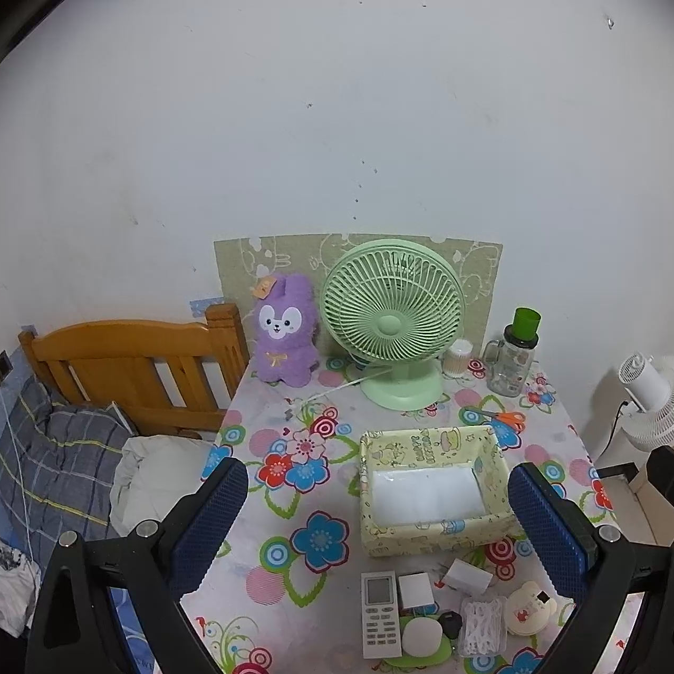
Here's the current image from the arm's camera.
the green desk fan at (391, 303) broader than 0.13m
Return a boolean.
True
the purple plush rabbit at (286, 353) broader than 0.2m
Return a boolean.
False
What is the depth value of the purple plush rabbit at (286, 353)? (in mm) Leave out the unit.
624
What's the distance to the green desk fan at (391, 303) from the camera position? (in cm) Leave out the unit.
43.7
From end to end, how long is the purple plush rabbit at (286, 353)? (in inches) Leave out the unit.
8.6
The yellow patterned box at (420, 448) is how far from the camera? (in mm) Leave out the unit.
472
